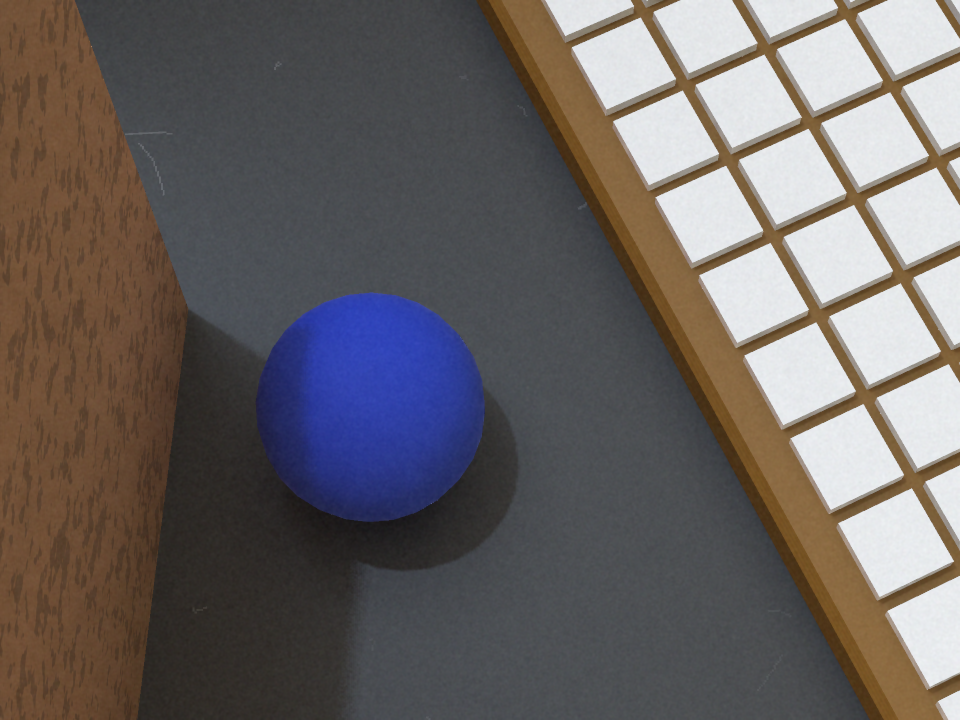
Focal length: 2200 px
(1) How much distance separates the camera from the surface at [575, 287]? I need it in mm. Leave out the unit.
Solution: 456
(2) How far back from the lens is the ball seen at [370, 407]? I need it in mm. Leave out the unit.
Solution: 402
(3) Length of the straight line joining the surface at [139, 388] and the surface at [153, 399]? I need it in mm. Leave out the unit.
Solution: 15
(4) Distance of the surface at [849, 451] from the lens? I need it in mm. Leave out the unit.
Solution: 424
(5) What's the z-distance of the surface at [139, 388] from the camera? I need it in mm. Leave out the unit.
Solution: 408
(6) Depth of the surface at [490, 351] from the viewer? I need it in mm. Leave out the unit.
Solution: 451
